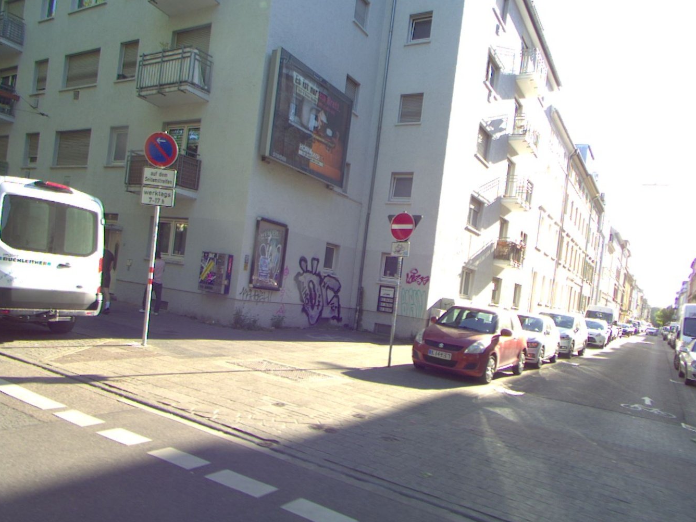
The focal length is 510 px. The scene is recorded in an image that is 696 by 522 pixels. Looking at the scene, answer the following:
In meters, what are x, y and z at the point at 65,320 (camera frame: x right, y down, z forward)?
(-4.73, 0.96, 8.64)

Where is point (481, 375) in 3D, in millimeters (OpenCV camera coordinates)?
(2654, 2196, 10091)

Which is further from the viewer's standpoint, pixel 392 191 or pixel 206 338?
pixel 392 191

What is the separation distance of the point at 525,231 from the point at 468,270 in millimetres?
8699

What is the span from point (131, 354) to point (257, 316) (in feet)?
19.7

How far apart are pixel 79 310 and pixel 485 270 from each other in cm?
1698

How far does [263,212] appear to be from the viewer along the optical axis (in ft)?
47.0

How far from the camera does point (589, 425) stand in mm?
7351

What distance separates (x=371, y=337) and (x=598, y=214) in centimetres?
4652

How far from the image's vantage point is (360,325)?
18342 mm

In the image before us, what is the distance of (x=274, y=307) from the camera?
15.0 m

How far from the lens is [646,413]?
918 cm

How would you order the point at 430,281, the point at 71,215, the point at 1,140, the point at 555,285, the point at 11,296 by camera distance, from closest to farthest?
the point at 11,296 < the point at 71,215 < the point at 430,281 < the point at 1,140 < the point at 555,285

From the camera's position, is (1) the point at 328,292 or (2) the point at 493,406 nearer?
(2) the point at 493,406

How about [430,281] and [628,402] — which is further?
[430,281]

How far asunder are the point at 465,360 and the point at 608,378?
6.13 metres

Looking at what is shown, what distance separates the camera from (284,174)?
15.0 meters

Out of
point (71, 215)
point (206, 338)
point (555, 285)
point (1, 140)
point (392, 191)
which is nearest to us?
point (71, 215)

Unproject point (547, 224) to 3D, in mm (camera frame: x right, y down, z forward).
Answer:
(12720, -2179, 32750)

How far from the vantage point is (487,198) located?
21.5m

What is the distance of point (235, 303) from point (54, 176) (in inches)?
388

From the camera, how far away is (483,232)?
21477 millimetres

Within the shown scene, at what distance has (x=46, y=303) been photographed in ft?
27.4
